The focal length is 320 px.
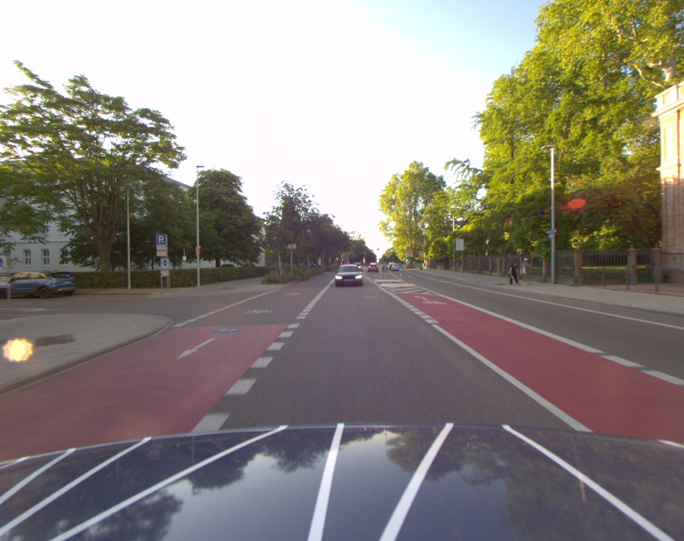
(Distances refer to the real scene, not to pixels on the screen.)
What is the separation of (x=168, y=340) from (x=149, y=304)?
31.5ft

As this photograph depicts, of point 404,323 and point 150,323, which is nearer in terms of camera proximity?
point 404,323

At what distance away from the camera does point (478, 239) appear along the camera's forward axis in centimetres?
3879

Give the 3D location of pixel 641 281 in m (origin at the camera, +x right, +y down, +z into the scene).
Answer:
(16.41, 0.57, 17.73)

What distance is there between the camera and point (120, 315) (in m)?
12.3

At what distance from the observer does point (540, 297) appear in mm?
15446

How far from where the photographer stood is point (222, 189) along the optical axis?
39.0 m

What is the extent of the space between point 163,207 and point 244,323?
829 inches

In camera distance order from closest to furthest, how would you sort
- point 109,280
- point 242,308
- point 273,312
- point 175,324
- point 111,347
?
point 111,347, point 175,324, point 273,312, point 242,308, point 109,280

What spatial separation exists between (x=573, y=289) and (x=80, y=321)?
22.7m

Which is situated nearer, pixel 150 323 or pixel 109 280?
pixel 150 323

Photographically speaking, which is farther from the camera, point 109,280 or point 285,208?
point 285,208

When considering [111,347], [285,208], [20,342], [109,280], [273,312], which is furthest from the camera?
[285,208]

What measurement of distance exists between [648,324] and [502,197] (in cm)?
2289

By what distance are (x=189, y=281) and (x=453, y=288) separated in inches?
704

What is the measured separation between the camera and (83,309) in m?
14.1

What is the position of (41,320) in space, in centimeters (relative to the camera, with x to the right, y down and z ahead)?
(-1065, 175, 1142)

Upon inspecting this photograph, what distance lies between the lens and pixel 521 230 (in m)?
22.4

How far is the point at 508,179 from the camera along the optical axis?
3129 cm

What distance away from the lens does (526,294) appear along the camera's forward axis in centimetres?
1680

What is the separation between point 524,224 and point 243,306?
19.8 metres

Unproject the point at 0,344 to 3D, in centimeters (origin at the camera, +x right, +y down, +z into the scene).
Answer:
(-804, 171, 759)

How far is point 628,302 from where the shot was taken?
12.4 meters
